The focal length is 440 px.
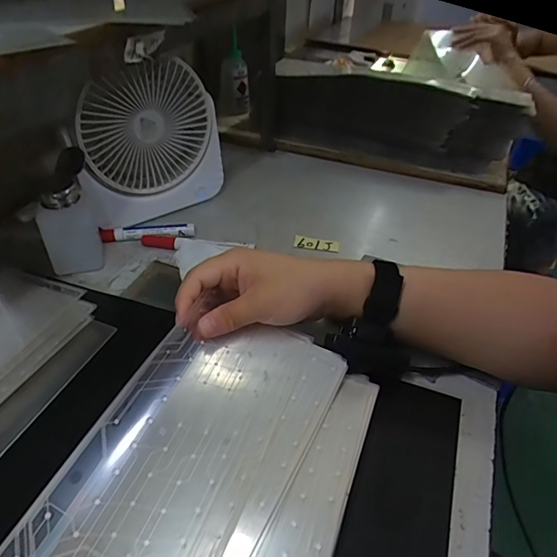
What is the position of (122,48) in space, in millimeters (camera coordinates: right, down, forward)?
(-134, -196, 371)

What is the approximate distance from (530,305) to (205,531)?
30.9 centimetres

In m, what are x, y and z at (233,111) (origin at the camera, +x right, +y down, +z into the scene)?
(-0.096, -0.354, 0.922)

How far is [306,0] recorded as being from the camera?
4.322 ft

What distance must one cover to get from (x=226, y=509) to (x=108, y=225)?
38.5 centimetres

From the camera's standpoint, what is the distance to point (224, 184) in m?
0.652

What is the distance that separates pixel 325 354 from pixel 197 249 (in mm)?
206

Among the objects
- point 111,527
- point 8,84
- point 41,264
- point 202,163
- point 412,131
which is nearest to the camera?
point 111,527

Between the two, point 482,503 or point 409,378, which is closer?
point 482,503

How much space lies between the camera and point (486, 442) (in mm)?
351

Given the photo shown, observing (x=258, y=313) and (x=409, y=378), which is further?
(x=409, y=378)

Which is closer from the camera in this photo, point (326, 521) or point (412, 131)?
point (326, 521)

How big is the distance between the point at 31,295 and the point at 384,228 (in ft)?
1.464

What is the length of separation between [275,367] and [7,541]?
0.203 meters

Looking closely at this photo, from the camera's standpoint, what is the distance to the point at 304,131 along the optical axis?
2.520ft

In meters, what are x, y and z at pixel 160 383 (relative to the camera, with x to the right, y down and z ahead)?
(-0.085, 0.075, 0.312)

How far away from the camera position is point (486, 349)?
377mm

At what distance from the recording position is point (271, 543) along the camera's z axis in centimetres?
26.7

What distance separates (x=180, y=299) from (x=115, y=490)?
13.7cm

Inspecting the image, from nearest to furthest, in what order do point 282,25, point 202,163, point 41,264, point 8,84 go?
point 8,84, point 41,264, point 202,163, point 282,25

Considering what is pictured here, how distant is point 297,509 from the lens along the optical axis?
0.930 feet

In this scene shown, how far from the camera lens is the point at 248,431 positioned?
0.320 m

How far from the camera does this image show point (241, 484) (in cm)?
29.1
